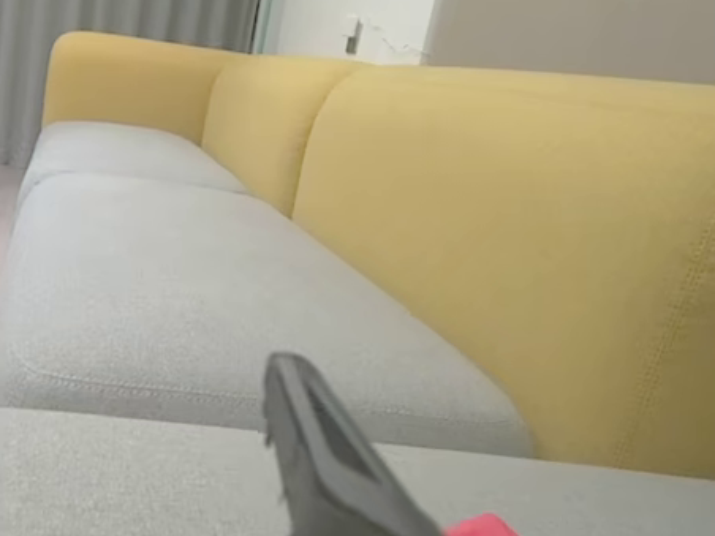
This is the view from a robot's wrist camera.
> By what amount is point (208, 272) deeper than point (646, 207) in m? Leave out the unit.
0.133
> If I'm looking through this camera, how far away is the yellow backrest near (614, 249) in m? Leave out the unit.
0.874
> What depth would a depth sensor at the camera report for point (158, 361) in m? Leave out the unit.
0.727
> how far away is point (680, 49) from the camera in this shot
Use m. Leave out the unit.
1.325
